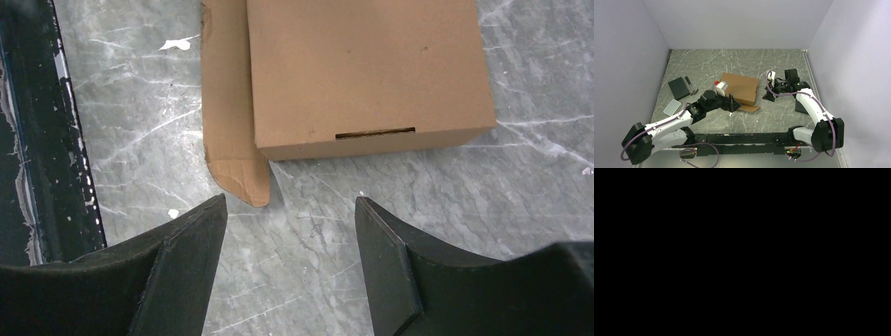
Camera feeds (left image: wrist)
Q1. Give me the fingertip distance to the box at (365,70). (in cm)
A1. 13.8 centimetres

